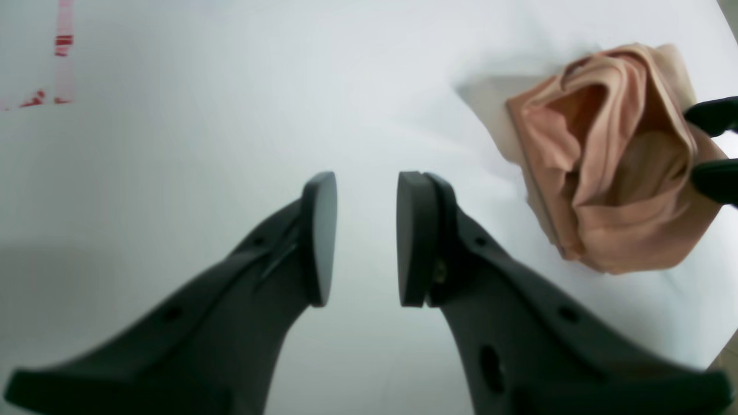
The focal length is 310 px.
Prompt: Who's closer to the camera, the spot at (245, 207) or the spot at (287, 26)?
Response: the spot at (245, 207)

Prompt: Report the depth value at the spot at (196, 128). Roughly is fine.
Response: 195mm

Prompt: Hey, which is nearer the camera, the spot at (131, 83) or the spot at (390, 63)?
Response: the spot at (131, 83)

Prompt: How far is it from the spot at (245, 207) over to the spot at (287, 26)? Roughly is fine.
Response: 139mm

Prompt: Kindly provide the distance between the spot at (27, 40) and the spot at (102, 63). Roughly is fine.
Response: 39mm

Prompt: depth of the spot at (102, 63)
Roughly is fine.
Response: 185mm

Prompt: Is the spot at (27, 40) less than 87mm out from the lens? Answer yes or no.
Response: no

